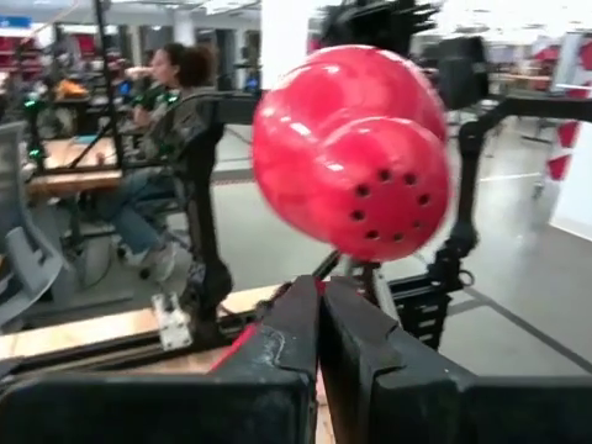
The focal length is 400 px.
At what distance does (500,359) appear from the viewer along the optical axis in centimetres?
199.0

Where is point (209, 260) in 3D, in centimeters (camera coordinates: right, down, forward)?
(-15.7, 7.0, 71.6)

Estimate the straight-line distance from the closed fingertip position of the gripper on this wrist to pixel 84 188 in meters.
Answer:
2.081

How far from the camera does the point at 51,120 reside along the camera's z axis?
2.666m

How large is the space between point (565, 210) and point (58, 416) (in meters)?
4.174

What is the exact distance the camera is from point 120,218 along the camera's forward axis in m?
2.258

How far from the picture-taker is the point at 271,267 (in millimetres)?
2779

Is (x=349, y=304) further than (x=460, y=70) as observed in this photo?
No

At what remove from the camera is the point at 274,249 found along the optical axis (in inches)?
118.90

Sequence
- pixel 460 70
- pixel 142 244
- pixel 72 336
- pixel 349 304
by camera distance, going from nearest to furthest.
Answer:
pixel 349 304 < pixel 460 70 < pixel 72 336 < pixel 142 244

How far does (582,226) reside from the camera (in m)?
3.383

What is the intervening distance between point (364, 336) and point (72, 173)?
2.216 metres

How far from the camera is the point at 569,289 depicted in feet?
8.671

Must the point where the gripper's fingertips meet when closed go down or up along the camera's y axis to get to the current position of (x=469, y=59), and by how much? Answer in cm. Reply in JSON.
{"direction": "up", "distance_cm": 16.6}

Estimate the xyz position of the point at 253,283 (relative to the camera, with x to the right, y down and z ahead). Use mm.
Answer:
(-276, 393, 2561)

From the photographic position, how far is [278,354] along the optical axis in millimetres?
63

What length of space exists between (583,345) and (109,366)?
236.0 cm

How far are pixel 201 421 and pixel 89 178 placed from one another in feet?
6.988

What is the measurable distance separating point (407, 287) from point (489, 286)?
192.9cm

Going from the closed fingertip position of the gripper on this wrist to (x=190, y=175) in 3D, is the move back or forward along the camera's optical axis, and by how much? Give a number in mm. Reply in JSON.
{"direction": "forward", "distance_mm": 537}

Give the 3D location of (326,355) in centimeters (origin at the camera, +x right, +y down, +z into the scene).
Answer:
(0.7, 3.0, 9.0)

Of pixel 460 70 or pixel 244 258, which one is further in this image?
pixel 244 258

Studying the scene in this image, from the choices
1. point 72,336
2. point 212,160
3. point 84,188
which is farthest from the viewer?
point 84,188

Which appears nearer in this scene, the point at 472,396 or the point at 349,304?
the point at 472,396

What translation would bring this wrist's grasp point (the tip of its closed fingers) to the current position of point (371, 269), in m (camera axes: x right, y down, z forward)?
(0.155, 0.082, 0.756)

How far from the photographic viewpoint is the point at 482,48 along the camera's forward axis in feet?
1.219

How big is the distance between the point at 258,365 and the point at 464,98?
376mm
